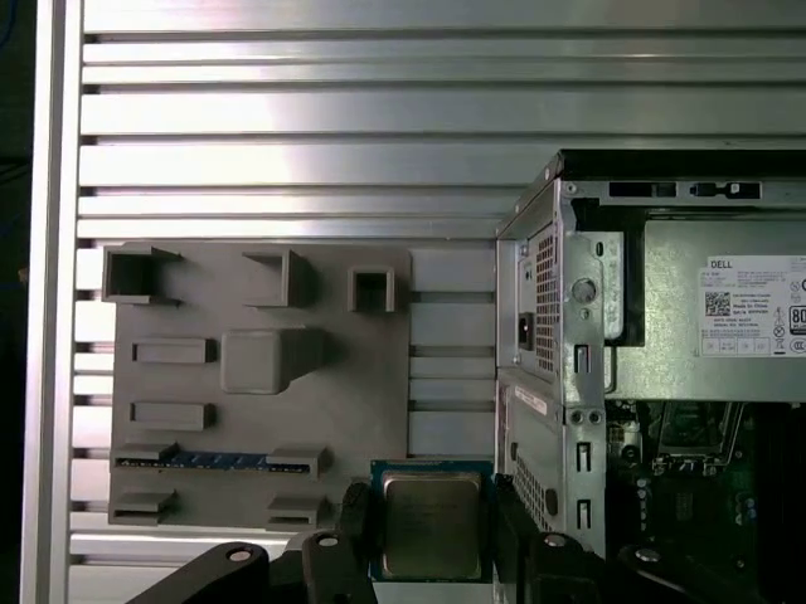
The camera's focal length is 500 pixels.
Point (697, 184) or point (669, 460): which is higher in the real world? point (697, 184)
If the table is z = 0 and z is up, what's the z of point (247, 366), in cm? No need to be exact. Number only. 14
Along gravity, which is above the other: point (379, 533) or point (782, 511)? point (379, 533)
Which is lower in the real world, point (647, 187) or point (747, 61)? point (747, 61)
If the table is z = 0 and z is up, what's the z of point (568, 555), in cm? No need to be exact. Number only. 26
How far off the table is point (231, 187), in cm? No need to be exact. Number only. 0
